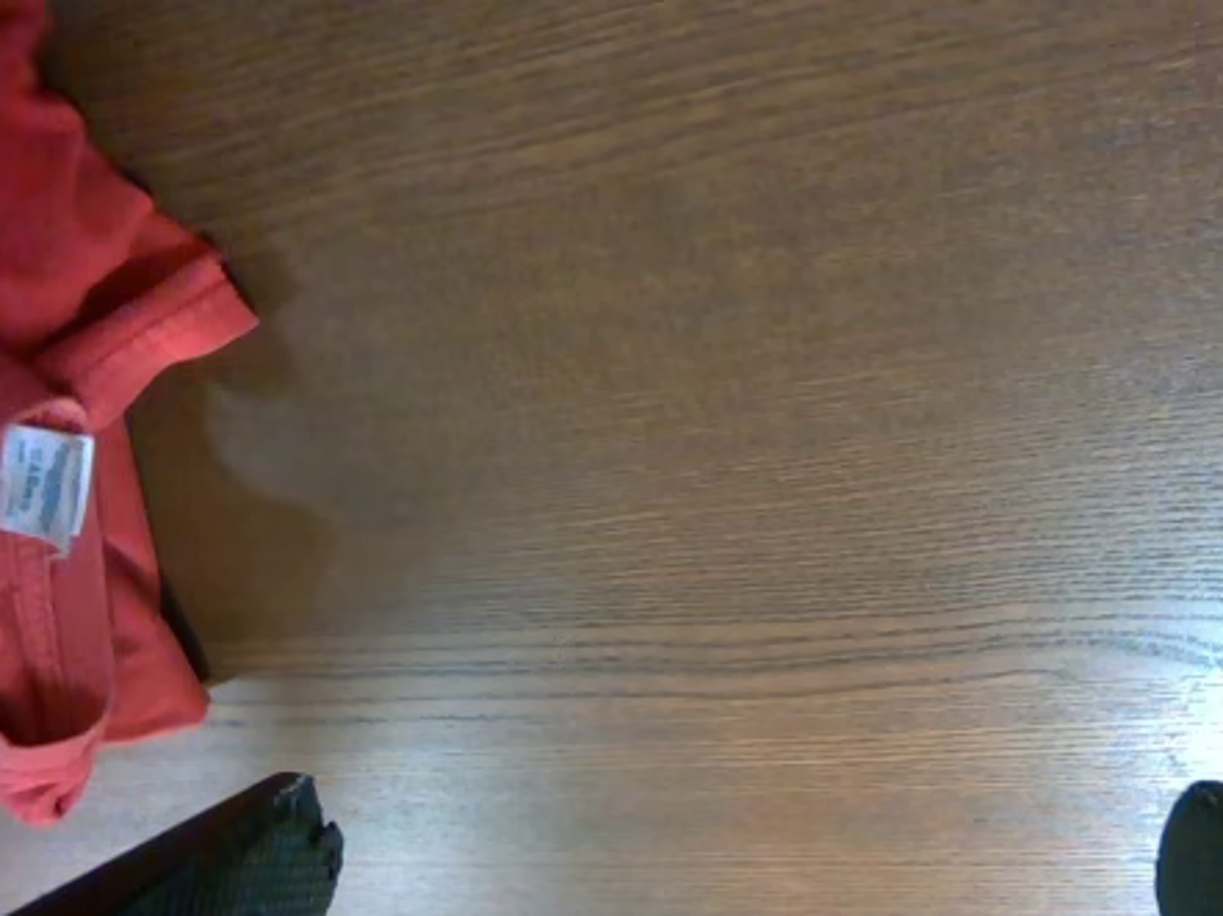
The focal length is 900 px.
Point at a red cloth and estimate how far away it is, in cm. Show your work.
Pixel: (48, 291)
Edge pixels: (60, 101), (60, 817)
Apparent span = 817 - 101 = 716 px
Actual span ≈ 23.9 cm
Distance from the camera = focal length · actual span / apparent span = 900 · 23.9 / 716 = 30.0 cm
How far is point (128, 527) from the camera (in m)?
0.310
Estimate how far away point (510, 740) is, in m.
0.329
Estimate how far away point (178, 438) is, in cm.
30.9
